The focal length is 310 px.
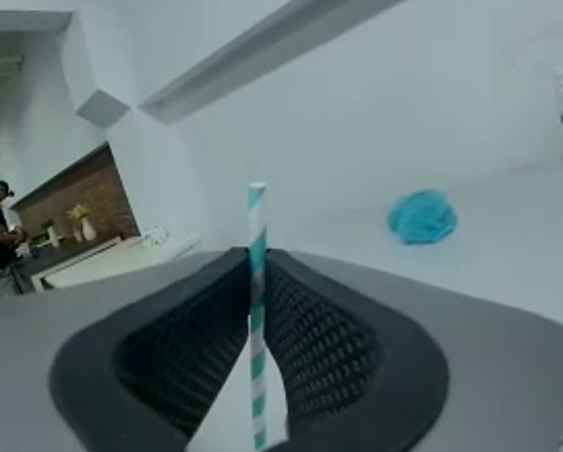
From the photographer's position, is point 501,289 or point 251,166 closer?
point 501,289

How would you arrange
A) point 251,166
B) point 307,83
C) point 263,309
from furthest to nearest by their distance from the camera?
1. point 251,166
2. point 307,83
3. point 263,309

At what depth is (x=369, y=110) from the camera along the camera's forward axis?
1021 mm

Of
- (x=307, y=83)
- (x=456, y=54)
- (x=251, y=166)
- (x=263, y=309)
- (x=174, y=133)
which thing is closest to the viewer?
(x=263, y=309)

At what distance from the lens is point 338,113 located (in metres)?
1.082

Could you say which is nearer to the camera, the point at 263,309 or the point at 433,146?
the point at 263,309

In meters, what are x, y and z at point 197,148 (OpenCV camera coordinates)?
(-0.434, -0.382, 1.551)

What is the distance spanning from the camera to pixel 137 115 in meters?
1.489

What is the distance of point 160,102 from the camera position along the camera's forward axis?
60.17 inches

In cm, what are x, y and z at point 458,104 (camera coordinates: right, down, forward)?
(56.5, -33.9, 86.6)

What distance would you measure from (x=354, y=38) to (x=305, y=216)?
29.75 inches

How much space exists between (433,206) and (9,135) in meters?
5.050

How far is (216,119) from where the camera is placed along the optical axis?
140.3 cm

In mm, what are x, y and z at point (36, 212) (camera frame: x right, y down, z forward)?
(-3340, 62, 3751)

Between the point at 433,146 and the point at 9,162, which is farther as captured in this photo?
the point at 9,162

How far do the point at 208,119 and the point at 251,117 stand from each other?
0.271 m

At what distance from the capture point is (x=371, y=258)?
74.4 centimetres

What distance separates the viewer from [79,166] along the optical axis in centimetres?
241.5

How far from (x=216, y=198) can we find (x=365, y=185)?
2.623 feet

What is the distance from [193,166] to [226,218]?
1.075 ft

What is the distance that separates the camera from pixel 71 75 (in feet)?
4.694

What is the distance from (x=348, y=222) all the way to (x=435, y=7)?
0.730 meters

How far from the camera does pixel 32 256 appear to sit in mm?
2617
